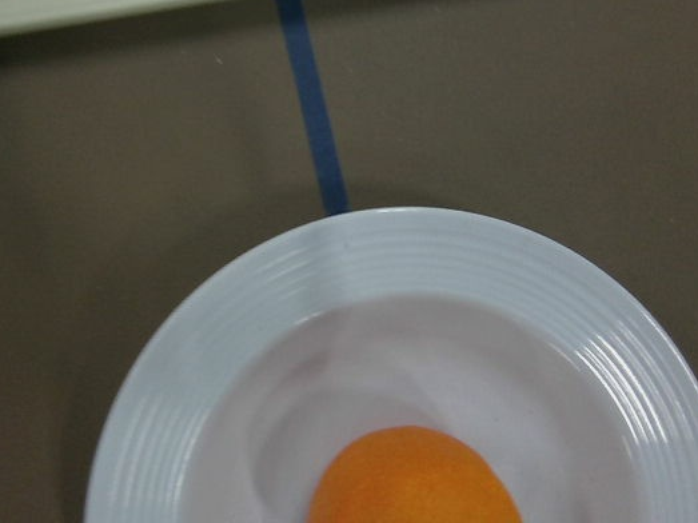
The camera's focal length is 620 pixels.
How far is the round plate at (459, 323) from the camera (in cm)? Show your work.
Real span ≈ 18.5 cm
Opposite edges: (134, 365), (686, 365)
Span in the image = 686 − 134 = 552 px
Depth = focal length × real span / span in the image = 620 × 18.5 / 552 = 20.8 cm
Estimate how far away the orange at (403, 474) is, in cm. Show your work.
Real span ≈ 5.8 cm
Opposite edges: (323, 474), (494, 474)
Span in the image = 494 − 323 = 171 px
Depth = focal length × real span / span in the image = 620 × 5.8 / 171 = 21.0 cm
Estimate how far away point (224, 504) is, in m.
0.217
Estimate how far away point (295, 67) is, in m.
0.245
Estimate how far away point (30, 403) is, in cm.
23.4
